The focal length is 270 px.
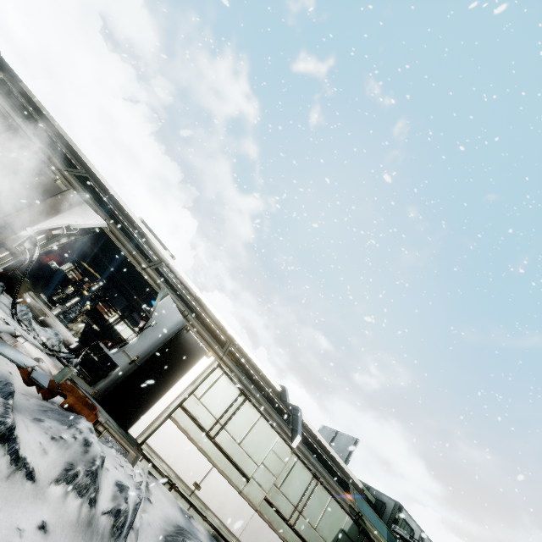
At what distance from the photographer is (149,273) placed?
26.8 ft

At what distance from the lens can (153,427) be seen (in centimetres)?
699

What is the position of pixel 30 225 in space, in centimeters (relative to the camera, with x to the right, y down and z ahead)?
(-569, -107, 642)

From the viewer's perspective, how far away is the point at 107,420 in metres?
5.84

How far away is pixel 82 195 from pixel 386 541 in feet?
51.1

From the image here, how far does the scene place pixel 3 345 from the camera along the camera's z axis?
15.4ft

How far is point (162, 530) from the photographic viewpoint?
5.19 m

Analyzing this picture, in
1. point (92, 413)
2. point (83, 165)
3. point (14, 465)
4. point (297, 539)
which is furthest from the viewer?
point (83, 165)

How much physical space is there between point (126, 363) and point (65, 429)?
3.05 m

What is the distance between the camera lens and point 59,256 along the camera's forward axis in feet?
49.8

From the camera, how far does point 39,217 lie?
259 inches

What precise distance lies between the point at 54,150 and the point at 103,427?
40.1ft

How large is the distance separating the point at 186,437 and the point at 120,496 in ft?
11.4

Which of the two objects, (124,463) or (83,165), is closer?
(124,463)

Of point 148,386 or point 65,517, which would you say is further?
point 148,386

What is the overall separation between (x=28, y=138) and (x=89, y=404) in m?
7.24

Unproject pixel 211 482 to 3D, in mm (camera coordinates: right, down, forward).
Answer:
(-1578, 5586, 7164)

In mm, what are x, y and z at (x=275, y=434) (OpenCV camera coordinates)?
(142, 4963, 8250)

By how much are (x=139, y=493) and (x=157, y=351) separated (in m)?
3.69

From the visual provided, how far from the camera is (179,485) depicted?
6820 millimetres

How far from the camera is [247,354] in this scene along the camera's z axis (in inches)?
451

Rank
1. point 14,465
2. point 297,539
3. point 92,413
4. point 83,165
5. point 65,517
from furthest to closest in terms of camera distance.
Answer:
point 83,165
point 297,539
point 92,413
point 65,517
point 14,465

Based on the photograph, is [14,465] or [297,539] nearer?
[14,465]
